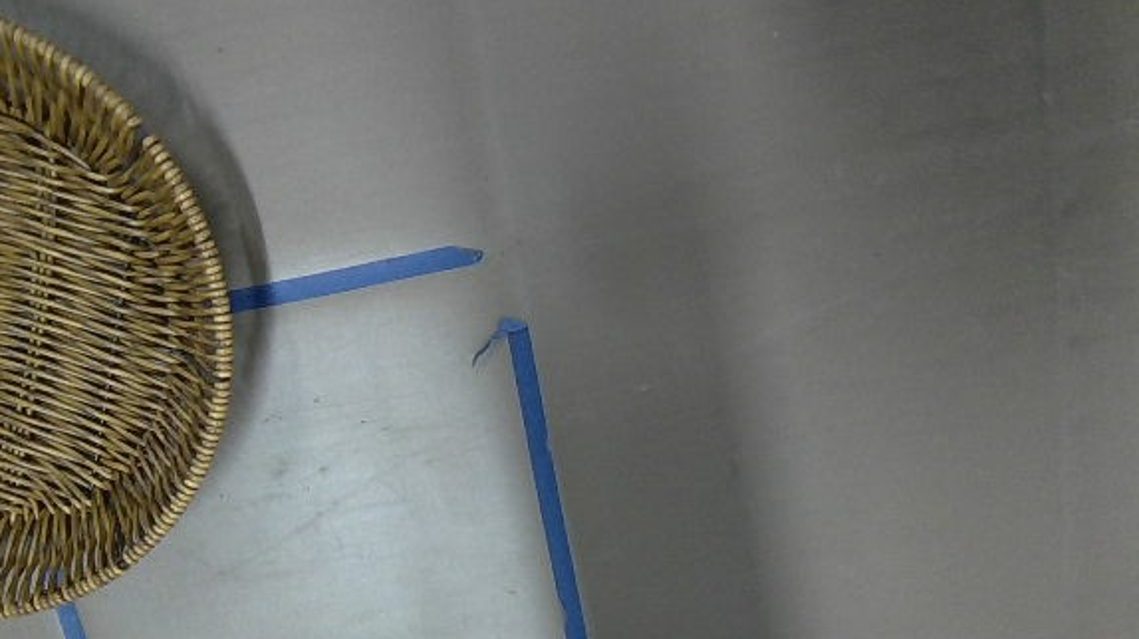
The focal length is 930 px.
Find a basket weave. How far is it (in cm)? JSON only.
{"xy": [52, 314], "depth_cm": 39.5}
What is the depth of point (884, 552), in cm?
44.2
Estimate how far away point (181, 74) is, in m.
0.372
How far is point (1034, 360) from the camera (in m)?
0.416
